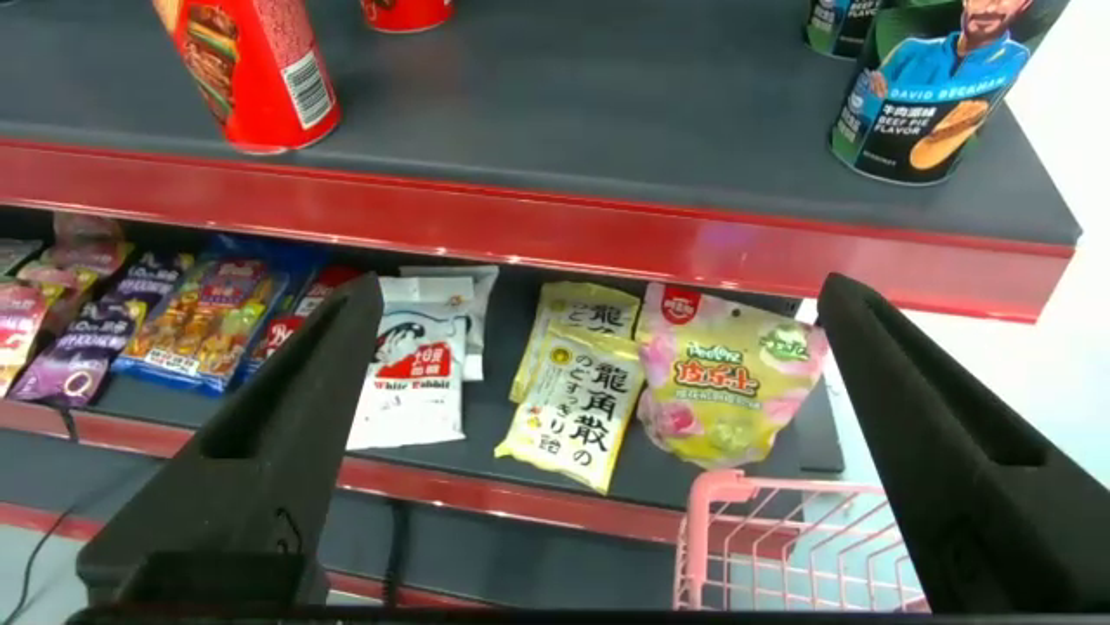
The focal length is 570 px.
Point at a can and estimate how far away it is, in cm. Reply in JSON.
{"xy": [245, 40], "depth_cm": 27.3}
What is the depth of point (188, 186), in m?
0.331
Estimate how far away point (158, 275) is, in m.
0.816
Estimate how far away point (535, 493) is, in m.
0.633
